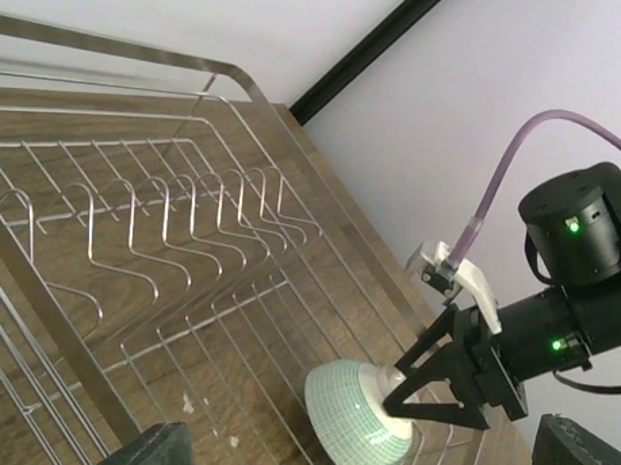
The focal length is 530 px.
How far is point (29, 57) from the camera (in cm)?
40.1
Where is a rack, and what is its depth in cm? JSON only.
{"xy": [142, 252], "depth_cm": 42.9}
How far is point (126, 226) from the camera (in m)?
0.430
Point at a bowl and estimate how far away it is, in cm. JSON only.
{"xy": [368, 444], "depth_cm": 39.9}
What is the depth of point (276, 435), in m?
0.429
